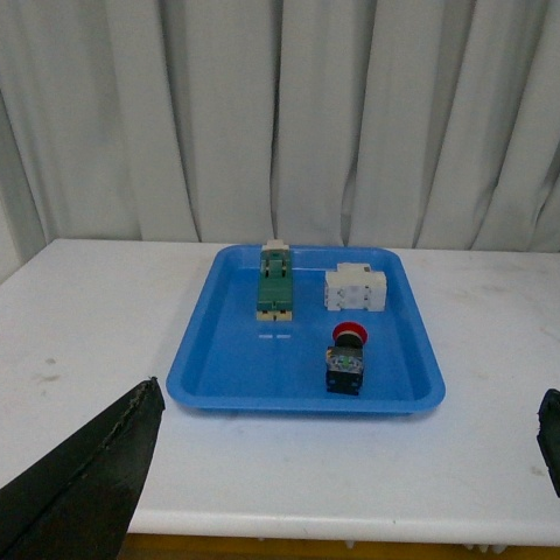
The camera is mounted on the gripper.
<question>In what sideways direction, relative to this photo, does the blue tray located at [233, 362] have to be moved to line up with the gripper?</question>
<answer>Right</answer>
<question>In this photo, is the gripper on the left or the right side of the button?</question>
<answer>Left</answer>
